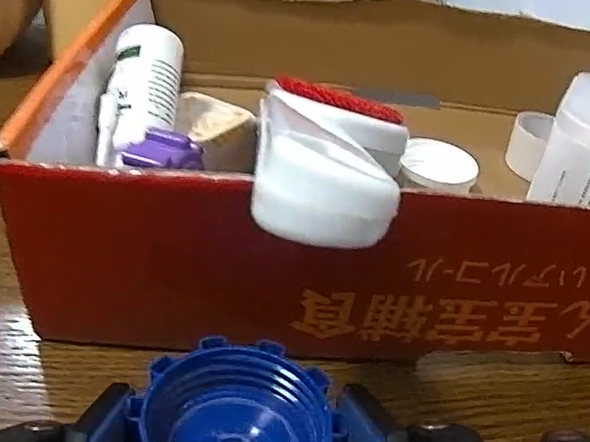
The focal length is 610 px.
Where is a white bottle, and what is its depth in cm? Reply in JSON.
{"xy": [148, 55], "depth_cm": 23.7}
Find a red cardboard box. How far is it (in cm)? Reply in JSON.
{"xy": [120, 258], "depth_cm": 17.3}
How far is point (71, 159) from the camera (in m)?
0.208
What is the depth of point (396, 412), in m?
0.185
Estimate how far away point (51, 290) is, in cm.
18.4
